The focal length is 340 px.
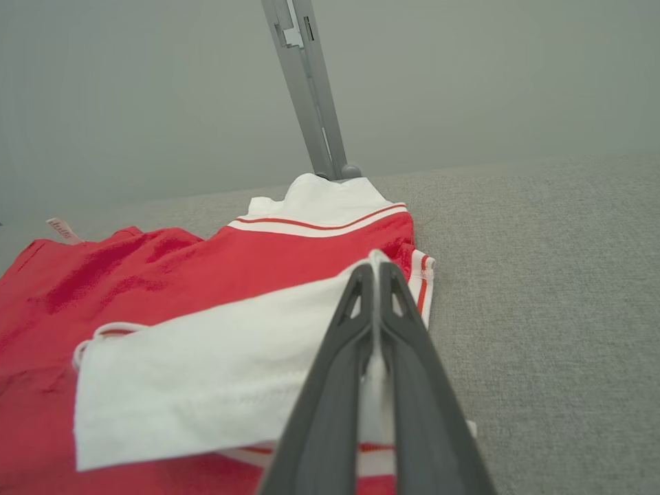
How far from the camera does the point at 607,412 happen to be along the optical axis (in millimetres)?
136

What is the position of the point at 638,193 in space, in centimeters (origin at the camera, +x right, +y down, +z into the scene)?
(24.9, -4.4, 24.5)

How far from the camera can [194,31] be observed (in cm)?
58.6

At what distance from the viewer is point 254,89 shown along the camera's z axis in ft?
2.057

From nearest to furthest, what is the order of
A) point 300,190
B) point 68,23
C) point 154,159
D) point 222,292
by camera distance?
point 222,292 → point 300,190 → point 68,23 → point 154,159

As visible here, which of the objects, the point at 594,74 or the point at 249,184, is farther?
the point at 249,184

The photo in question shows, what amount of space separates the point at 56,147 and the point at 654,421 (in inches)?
41.40

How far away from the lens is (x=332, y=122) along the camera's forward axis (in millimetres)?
650

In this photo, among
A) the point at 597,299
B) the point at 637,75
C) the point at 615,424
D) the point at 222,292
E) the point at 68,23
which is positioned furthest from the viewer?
the point at 68,23

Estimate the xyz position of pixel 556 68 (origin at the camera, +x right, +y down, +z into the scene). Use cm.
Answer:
(36.4, -29.0, 50.1)

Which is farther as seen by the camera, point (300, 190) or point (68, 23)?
point (68, 23)

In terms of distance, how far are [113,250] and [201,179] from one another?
0.515 metres

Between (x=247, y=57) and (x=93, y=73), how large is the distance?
315mm

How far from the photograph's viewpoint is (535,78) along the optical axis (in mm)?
518

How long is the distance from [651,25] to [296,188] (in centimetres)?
58.3

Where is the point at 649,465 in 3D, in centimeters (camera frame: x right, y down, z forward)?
(12.8, 8.8, 11.8)

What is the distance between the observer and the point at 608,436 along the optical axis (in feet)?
0.425

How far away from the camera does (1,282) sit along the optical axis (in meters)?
0.345

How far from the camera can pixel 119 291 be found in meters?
0.261

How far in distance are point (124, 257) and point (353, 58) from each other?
1.563 feet

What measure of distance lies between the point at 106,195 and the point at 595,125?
1.054m

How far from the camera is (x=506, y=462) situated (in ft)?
0.437

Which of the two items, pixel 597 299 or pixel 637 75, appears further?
pixel 637 75
